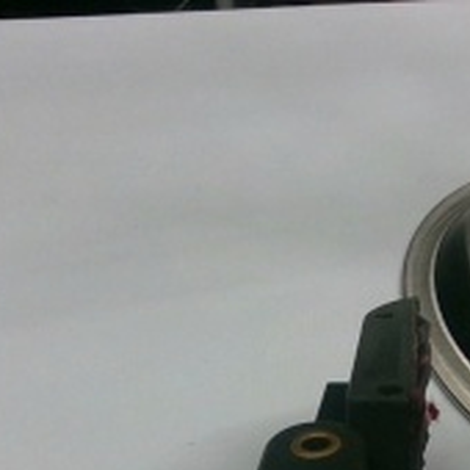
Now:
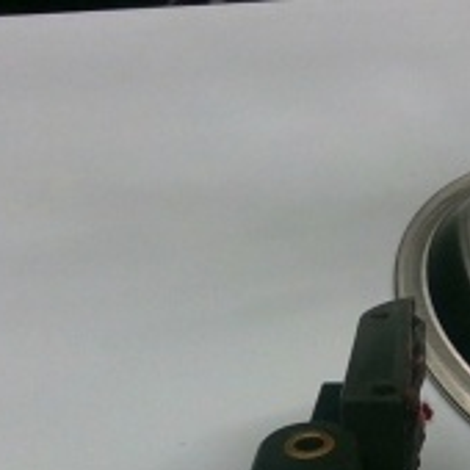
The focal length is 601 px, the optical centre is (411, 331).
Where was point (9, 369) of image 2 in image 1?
[18, 366]
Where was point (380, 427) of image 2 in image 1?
[390, 425]
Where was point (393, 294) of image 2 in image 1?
[401, 296]
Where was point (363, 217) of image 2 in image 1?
[371, 221]
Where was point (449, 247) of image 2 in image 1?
[457, 252]
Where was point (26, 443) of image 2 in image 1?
[34, 440]
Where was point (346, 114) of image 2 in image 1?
[355, 120]
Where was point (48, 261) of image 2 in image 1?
[58, 260]
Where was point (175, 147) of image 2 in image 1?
[185, 150]
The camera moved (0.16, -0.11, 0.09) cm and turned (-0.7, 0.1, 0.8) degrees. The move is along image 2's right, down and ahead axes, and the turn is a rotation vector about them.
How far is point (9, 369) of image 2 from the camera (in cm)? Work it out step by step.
Same point in image 1: (18, 366)
Lens distortion: too large to triangulate
Depth ~ 13.9 cm
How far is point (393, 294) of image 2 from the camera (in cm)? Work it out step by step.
Same point in image 1: (401, 296)
Lens distortion: small
Corrected for the turn = (401, 296) rotated by (0.7, -0.1, -0.8) degrees = (399, 289)
Parallax in x = 399 - 393 = 6 px, too small to triangulate
Depth ~ 16.7 cm
